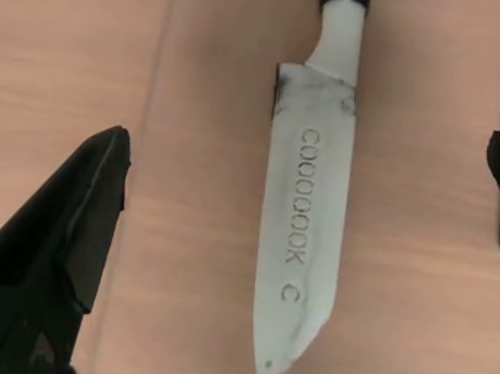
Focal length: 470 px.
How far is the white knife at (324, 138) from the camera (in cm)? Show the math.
Physical size ≈ 4.1 cm
Opposite edges: (273, 132), (353, 142)
Apparent size = √((353 - 273)² + (142 - 132)²) = 81 px
Distance = focal length × physical size / apparent size = 470 × 4.1 / 81 = 23.8 cm
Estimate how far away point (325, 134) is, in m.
0.24
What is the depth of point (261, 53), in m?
0.27
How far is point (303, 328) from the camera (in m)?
0.23
